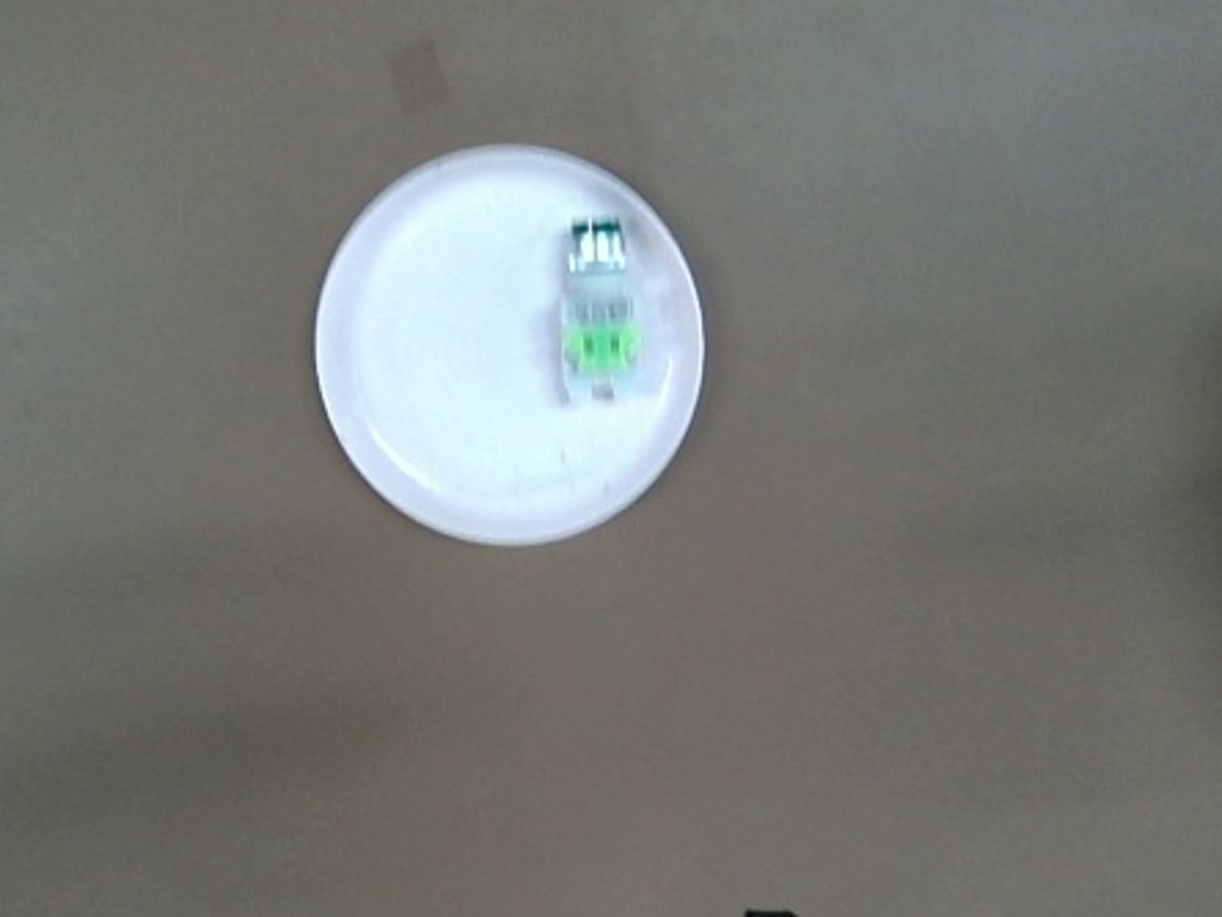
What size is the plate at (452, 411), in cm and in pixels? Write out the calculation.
Actual size ≈ 19.0 cm
Edges: (510, 147), (510, 543)
Size in the image = 543 − 147 = 396 px
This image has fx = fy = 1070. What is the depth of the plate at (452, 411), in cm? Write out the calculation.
Distance = focal length × actual size ÷ size in the image = 1070 × 19.0 ÷ 396 = 51.3 cm
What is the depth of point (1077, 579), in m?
0.545
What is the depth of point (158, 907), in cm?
58.6
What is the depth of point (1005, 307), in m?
0.518
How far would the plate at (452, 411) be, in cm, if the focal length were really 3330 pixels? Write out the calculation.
Distance = focal length × actual size ÷ size in the image = 3330 × 19.0 ÷ 396 = 159.8 cm
